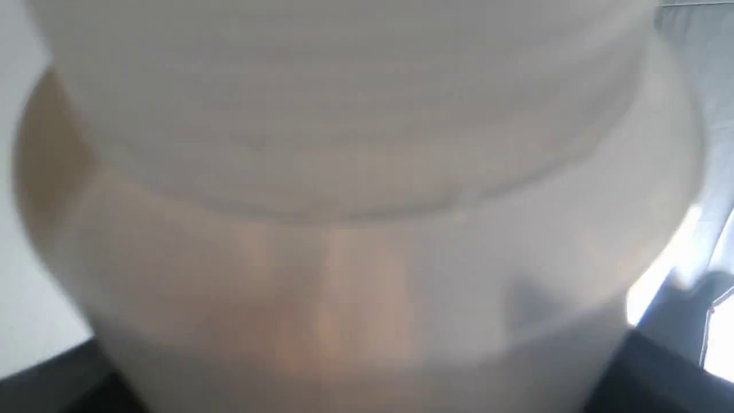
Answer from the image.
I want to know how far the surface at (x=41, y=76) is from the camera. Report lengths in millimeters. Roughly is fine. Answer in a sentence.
The depth is 241mm.
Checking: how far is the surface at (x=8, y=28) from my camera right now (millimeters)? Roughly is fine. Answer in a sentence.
Its depth is about 225mm.
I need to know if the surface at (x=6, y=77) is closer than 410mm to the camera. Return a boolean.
true
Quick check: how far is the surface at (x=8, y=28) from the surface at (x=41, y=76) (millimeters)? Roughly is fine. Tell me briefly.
Approximately 24mm.
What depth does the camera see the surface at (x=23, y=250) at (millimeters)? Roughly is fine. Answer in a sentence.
Its depth is about 245mm.
